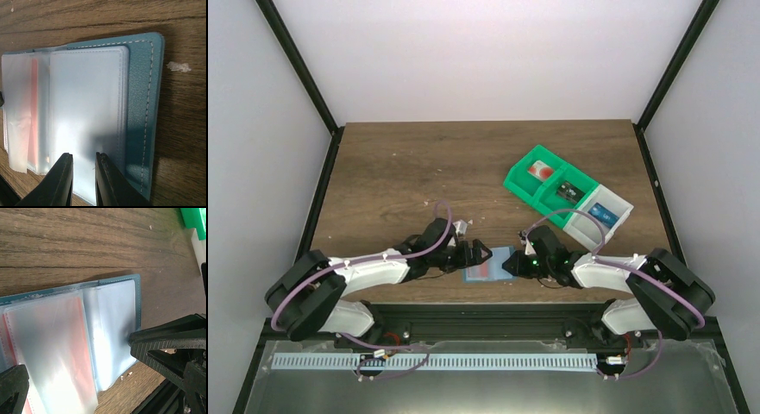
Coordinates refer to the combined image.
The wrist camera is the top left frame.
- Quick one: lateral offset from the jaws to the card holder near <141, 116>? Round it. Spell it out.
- One inch to the right
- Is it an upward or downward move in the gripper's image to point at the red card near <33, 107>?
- Up
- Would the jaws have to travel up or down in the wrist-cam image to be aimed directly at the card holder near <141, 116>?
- Up
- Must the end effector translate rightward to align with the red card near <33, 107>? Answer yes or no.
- No
